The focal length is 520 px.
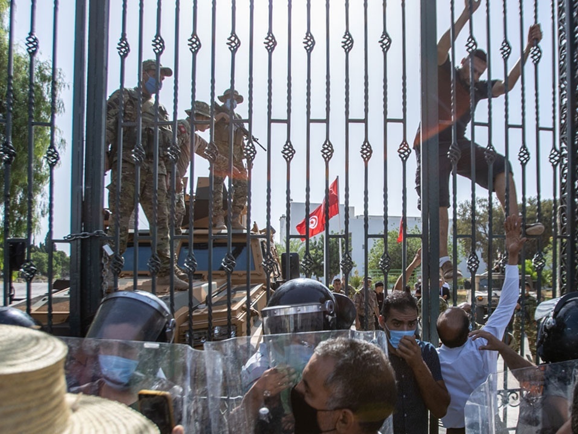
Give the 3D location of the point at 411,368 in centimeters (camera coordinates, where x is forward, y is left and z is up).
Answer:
(276, -64, -80)

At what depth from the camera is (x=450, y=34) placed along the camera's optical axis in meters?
3.59

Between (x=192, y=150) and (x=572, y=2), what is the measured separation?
2.91 metres

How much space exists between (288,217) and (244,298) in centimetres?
306

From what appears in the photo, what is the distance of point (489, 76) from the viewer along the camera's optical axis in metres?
3.51

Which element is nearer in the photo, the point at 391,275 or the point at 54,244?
the point at 54,244

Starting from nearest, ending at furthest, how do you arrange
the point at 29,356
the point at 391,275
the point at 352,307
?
the point at 29,356, the point at 352,307, the point at 391,275

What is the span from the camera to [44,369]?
100 centimetres

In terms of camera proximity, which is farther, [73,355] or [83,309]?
[83,309]

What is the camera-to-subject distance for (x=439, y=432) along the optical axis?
5.76 m

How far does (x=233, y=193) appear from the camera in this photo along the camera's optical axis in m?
8.23

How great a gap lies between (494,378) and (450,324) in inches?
37.3

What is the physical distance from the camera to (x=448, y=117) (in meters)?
4.03

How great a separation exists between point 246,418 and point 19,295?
21.7m

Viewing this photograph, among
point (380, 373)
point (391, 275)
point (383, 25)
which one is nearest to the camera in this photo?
point (380, 373)

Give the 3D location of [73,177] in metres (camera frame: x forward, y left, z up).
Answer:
(3.31, 1.37, 0.25)

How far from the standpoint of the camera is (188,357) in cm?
200

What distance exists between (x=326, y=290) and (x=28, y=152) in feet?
6.77

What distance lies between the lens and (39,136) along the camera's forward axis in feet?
38.9

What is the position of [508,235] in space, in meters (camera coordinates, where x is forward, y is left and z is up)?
(3.24, -1.35, -0.11)

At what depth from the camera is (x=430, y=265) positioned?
3.47m

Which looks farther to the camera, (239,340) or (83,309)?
(83,309)

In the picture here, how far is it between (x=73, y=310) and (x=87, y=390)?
1.53 meters
